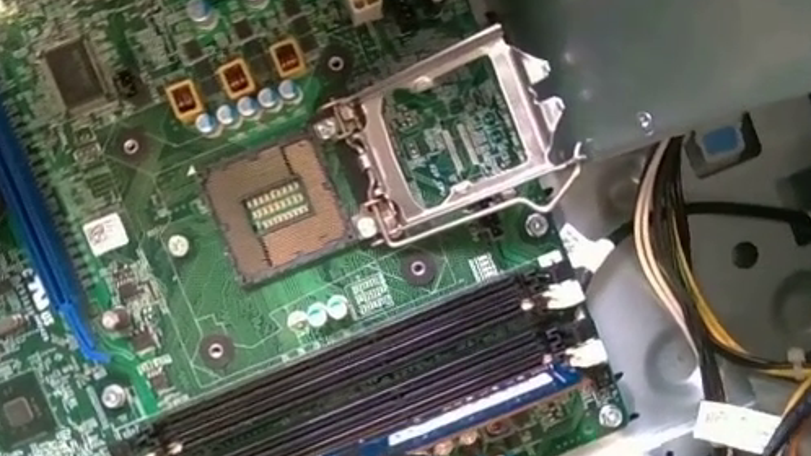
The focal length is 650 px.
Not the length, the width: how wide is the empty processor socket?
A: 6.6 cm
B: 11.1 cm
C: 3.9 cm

C

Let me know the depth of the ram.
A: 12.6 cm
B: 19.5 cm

B

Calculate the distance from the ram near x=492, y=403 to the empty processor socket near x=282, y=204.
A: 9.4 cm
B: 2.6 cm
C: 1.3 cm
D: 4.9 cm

A

